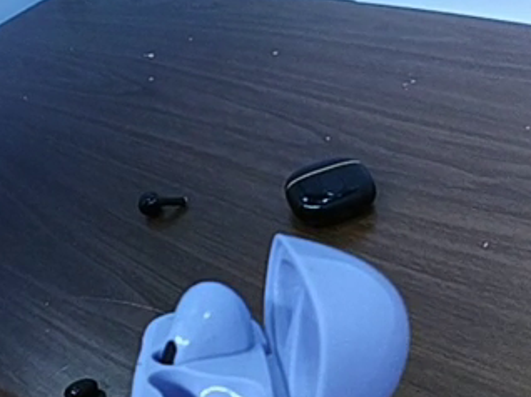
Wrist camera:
the white earbud - width ... 12 millimeters.
sensor-to-white earbud distance ... 85 millimeters.
